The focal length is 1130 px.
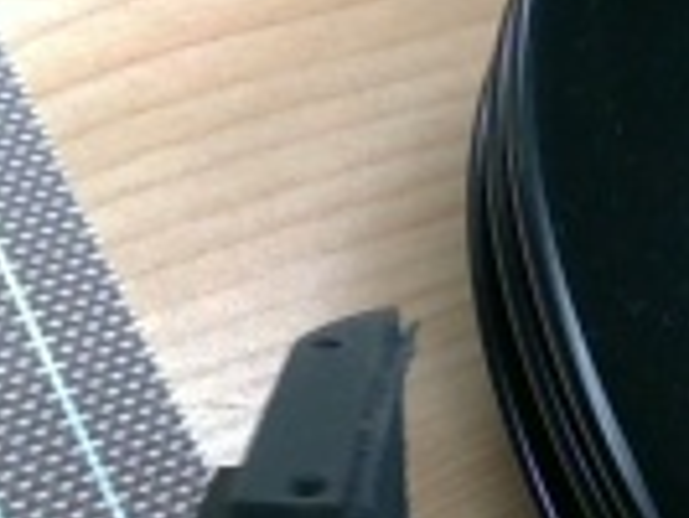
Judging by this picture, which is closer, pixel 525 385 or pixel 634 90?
pixel 525 385

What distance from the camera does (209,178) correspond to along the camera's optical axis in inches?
6.71

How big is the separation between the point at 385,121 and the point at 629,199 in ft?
0.146

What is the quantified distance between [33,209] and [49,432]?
3.3 cm

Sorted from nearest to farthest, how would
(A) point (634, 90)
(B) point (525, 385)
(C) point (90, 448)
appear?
1. (B) point (525, 385)
2. (C) point (90, 448)
3. (A) point (634, 90)

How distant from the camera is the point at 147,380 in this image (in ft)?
0.493

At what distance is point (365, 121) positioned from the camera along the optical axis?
0.604 feet

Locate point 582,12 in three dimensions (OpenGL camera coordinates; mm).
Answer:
(34, 35, -161)

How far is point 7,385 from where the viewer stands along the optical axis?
0.145 m

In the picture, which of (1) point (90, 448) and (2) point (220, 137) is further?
(2) point (220, 137)

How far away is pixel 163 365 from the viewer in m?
0.152

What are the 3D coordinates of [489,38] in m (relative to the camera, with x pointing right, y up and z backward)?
(0.026, 0.039, -0.202)

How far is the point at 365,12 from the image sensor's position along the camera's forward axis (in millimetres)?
197

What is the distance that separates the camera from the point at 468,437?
0.514ft

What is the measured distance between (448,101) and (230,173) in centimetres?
4.2

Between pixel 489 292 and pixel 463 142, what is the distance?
0.068 meters

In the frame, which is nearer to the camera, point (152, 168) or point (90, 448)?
point (90, 448)

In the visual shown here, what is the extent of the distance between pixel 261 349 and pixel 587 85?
2.33 inches

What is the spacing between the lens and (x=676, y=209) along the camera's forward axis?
6.45 inches

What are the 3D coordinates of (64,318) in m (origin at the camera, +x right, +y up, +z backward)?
(-0.036, -0.008, -0.152)

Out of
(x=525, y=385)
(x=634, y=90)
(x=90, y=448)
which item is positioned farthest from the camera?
(x=634, y=90)

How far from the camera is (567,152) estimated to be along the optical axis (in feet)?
0.490

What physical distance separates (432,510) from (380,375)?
0.208 ft
